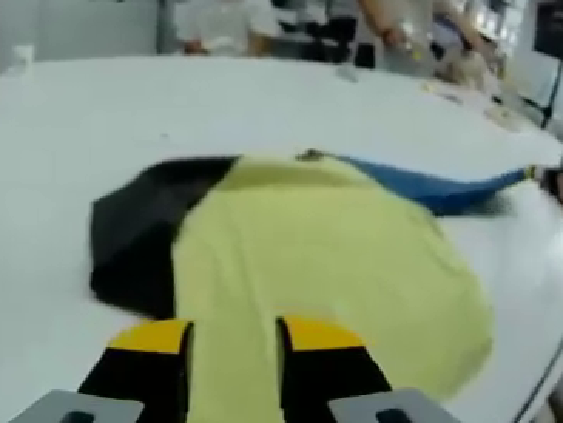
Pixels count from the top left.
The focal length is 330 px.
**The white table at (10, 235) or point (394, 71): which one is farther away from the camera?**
point (394, 71)

